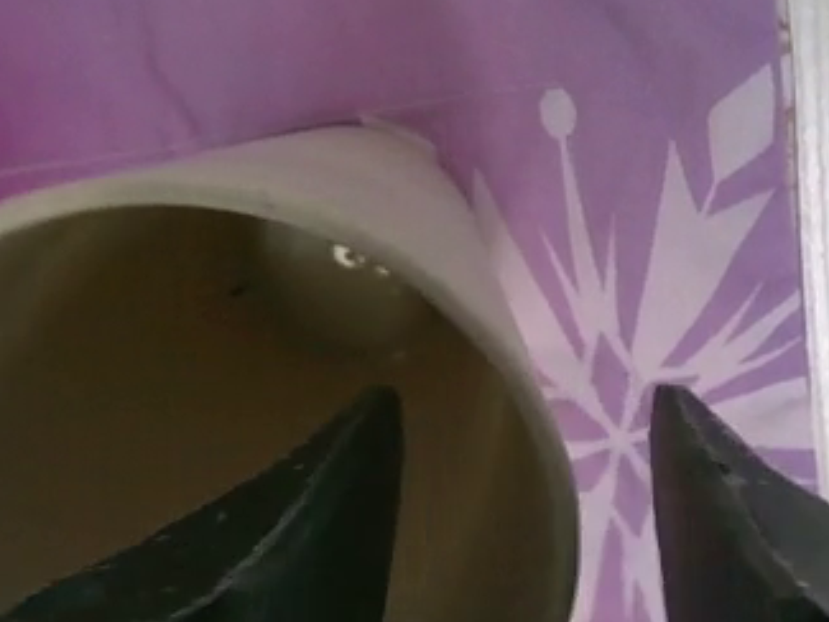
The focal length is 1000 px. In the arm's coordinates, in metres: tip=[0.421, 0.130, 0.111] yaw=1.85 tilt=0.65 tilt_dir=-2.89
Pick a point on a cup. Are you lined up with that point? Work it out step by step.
Cup: at (103, 347)
Spot straight below the gripper: (518, 270)
Offset right in the picture ≈ -0.072 m
Offset up in the picture ≈ 0.001 m
Picture right, in the arm's axes = (cos(yaw), sin(yaw)) = (cos(1.85), sin(1.85)) = (-0.276, 0.961)
Picture up, in the arm's axes = (-sin(yaw), cos(yaw)) = (-0.961, -0.276)
Move = offset right × picture right + offset up × picture up = -0.072 × (-0.276, 0.961) + 0.001 × (-0.961, -0.276) = (0.019, -0.069) m
Target = tip + move = (0.421, 0.130) + (0.019, -0.069) = (0.440, 0.061) m
Distance to move = √(0.019² + (-0.069)²) = 0.072 m
Lined up (within 0.02 m)? 0.072 ≥ 0.02, so no
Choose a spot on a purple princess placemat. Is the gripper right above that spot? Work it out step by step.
Purple princess placemat: at (557, 16)
Spot straight below the gripper: (518, 270)
Offset right in the picture ≈ 0.008 m
Offset up in the picture ≈ 0.058 m
Picture right, in the arm's axes = (cos(yaw), sin(yaw)) = (cos(1.85), sin(1.85)) = (-0.276, 0.961)
Picture up, in the arm's axes = (-sin(yaw), cos(yaw)) = (-0.961, -0.276)
Move = offset right × picture right + offset up × picture up = 0.008 × (-0.276, 0.961) + 0.058 × (-0.961, -0.276) = (-0.058, -0.008) m
Target = tip + move = (0.421, 0.130) + (-0.058, -0.008) = (0.363, 0.122) m
Distance to move = √((-0.058)² + (-0.008)²) = 0.059 m
Lined up (within 0.02 m)? 0.059 ≥ 0.02, so no
